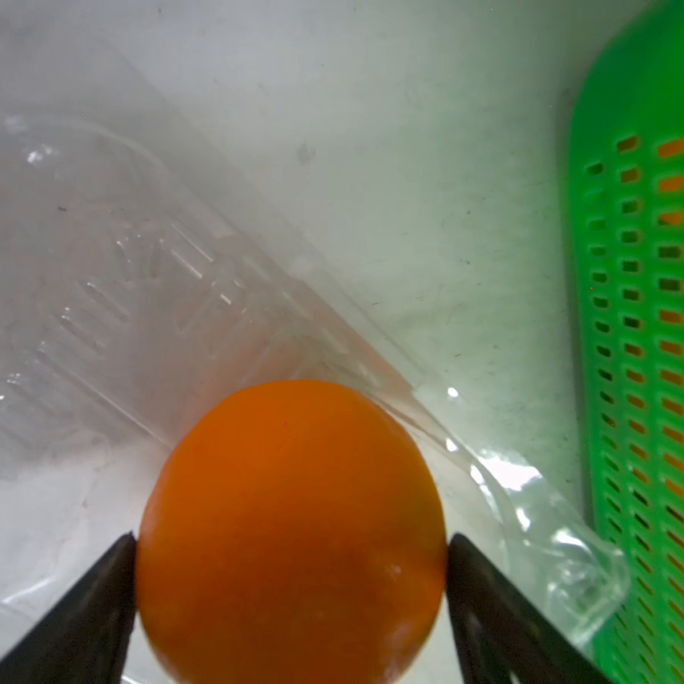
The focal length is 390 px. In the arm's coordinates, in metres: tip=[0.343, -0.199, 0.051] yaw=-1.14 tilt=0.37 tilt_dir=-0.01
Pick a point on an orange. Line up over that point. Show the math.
Orange: at (293, 547)
Where the gripper would land: (289, 551)
Error right in the picture ≈ -0.002 m
Error up in the picture ≈ 0.013 m
Picture right, in the arm's axes = (cos(yaw), sin(yaw)) = (cos(-1.14), sin(-1.14)) = (0.418, -0.909)
Picture up, in the arm's axes = (-sin(yaw), cos(yaw)) = (0.909, 0.418)
Move = error right × picture right + error up × picture up = -0.002 × (0.418, -0.909) + 0.013 × (0.909, 0.418) = (0.011, 0.007) m
Target = tip + move = (0.343, -0.199) + (0.011, 0.007) = (0.354, -0.192) m
Distance to move = √(0.011² + 0.007²) = 0.013 m
Lined up to begin with (within 0.02 m)? 0.013 < 0.02, so yes
